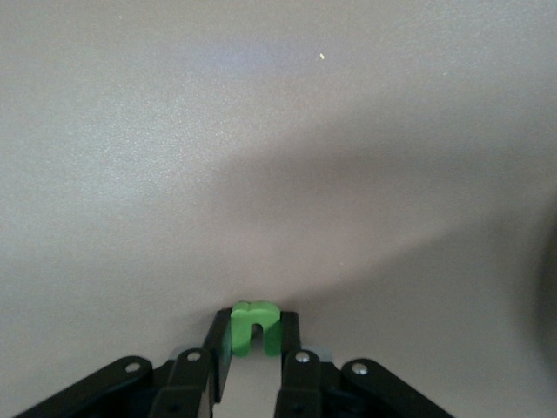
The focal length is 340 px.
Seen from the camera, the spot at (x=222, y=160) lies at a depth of 6 in.
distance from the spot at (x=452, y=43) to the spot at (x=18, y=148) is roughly 8 in
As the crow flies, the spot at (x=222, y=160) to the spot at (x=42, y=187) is 3 in.
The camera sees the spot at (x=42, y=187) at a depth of 6 in.
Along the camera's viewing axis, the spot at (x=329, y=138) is 6 in out.
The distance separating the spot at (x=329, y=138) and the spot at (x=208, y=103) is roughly 2 in.
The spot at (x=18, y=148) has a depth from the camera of 6 in.
